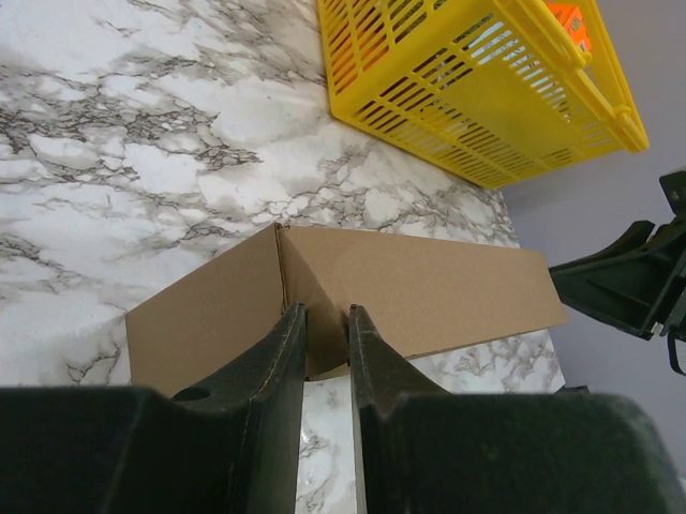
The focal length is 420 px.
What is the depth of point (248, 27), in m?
0.450
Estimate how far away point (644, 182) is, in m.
0.686
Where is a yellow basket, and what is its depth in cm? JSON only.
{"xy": [479, 86], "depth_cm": 45.0}
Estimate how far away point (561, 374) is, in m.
0.750
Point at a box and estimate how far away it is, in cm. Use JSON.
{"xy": [436, 295], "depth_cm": 20.6}
